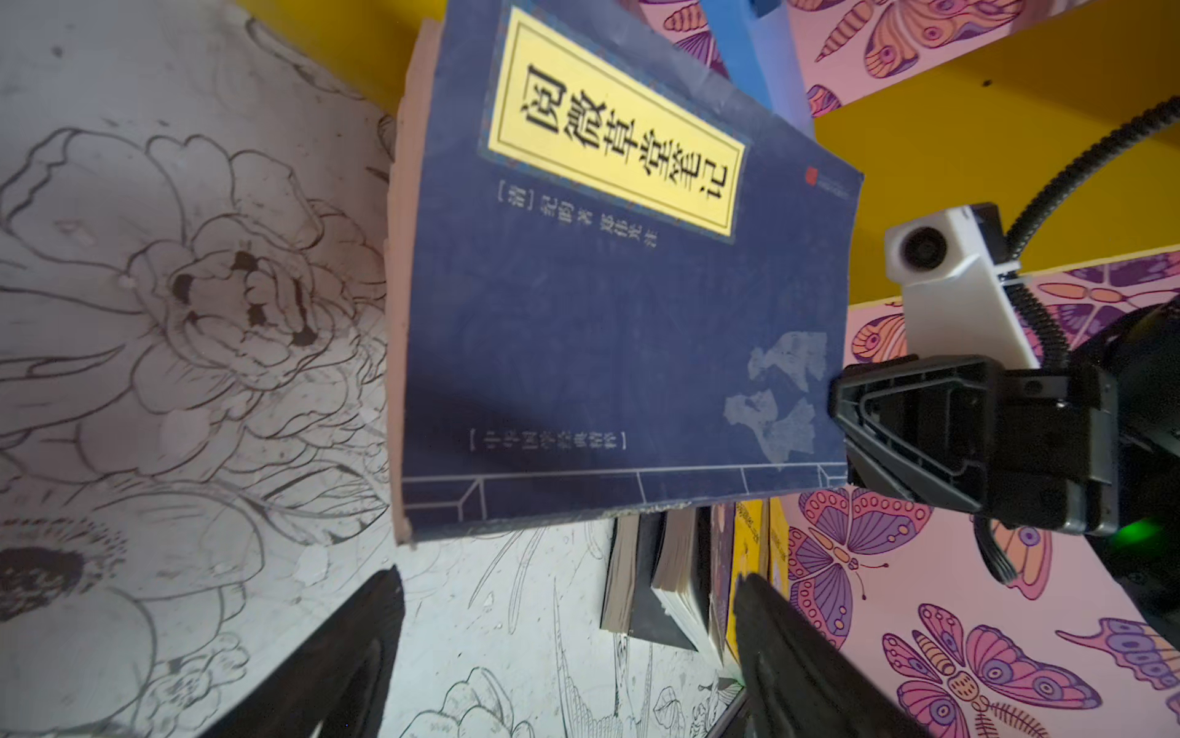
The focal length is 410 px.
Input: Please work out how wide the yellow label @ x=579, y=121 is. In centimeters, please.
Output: 3.2 cm
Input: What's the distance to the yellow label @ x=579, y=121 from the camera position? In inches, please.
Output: 4.2 in
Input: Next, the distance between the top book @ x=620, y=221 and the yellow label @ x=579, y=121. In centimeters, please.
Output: 2.6 cm
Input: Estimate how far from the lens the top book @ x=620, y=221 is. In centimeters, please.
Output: 11.7 cm
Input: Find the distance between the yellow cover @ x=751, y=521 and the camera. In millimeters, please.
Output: 509 mm
